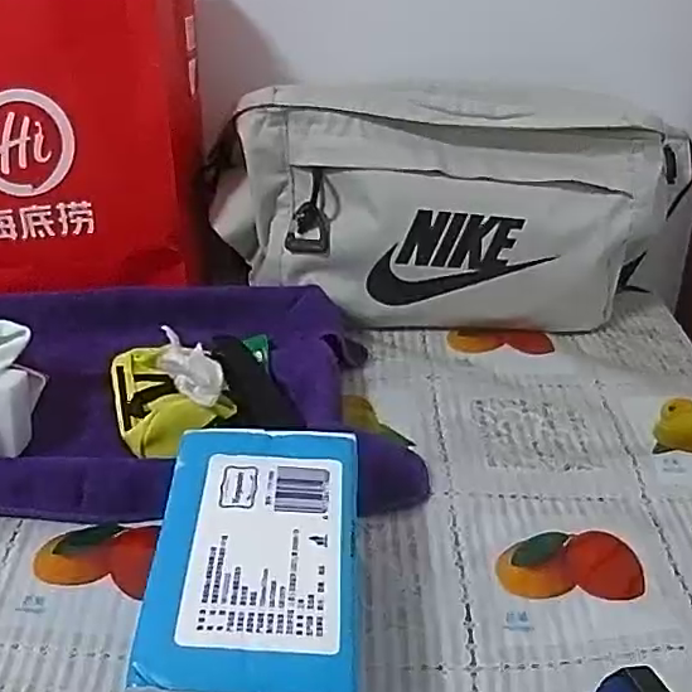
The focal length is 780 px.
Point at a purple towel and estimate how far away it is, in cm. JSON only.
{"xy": [74, 472], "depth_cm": 42.0}
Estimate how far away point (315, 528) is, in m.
0.342
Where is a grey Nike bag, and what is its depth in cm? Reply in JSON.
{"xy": [432, 204], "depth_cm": 53.3}
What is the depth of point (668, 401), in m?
0.506
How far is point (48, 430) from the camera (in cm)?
49.9
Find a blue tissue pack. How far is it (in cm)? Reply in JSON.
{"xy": [243, 666], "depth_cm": 28.8}
